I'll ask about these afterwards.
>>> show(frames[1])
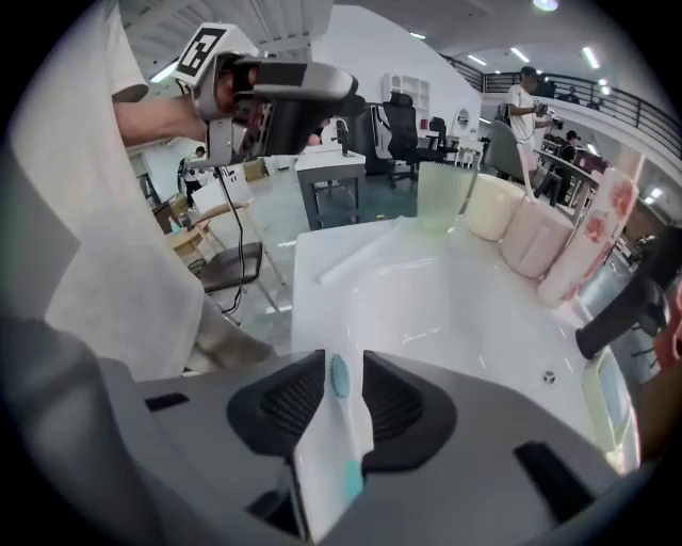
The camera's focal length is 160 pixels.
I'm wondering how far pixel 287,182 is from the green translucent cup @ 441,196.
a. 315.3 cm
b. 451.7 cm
b

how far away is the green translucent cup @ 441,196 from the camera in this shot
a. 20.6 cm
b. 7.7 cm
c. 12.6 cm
a

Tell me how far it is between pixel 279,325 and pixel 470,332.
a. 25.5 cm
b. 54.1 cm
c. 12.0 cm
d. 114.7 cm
d

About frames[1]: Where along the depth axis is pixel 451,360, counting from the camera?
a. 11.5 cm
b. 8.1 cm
a

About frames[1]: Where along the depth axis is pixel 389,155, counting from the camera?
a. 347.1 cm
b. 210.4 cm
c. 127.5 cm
b

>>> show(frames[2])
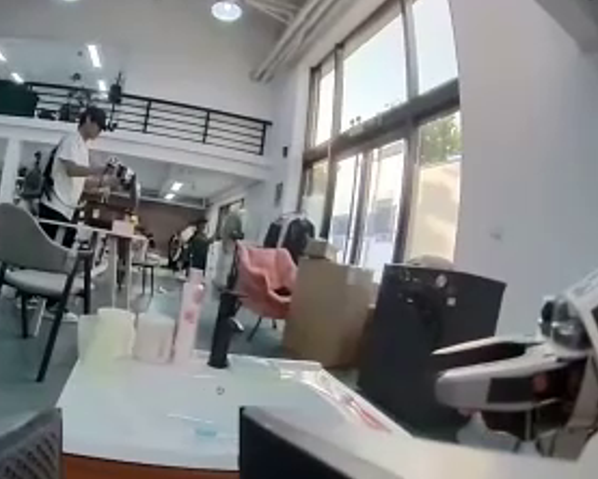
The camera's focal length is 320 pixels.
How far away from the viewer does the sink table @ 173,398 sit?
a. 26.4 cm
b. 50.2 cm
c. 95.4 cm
b

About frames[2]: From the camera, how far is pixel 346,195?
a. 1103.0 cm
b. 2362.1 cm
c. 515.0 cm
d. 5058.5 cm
c

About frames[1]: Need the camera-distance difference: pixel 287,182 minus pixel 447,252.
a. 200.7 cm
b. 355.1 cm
b

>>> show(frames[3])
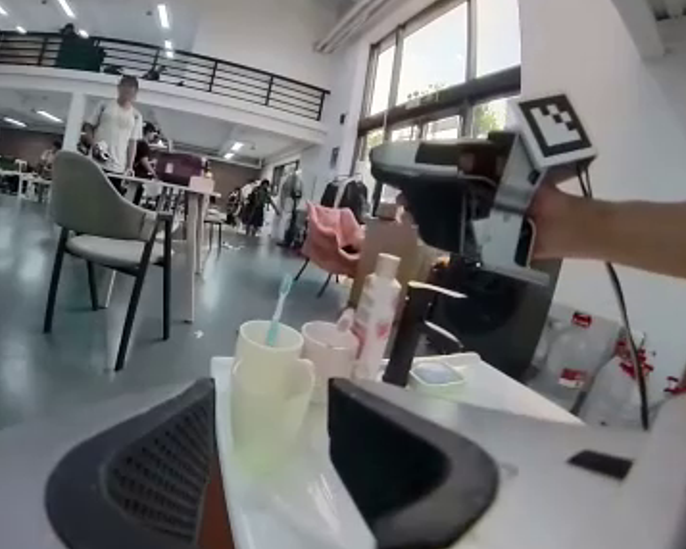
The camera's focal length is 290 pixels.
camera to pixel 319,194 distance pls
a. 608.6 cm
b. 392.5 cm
a

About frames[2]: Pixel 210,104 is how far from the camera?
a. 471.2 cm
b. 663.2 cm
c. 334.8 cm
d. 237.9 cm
b

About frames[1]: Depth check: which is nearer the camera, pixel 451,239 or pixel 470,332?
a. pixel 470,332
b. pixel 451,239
a

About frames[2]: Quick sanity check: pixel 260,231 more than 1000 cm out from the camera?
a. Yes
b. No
b

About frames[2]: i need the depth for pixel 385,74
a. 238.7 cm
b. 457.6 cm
b

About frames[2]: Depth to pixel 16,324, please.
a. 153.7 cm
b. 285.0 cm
a

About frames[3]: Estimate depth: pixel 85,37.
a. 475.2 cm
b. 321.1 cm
b

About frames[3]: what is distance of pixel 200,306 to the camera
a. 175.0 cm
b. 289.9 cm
a

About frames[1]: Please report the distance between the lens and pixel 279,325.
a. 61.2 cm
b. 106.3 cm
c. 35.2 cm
b

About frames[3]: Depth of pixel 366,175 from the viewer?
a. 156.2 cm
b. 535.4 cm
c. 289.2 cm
b

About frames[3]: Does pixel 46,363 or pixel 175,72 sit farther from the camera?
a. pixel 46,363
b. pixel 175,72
b

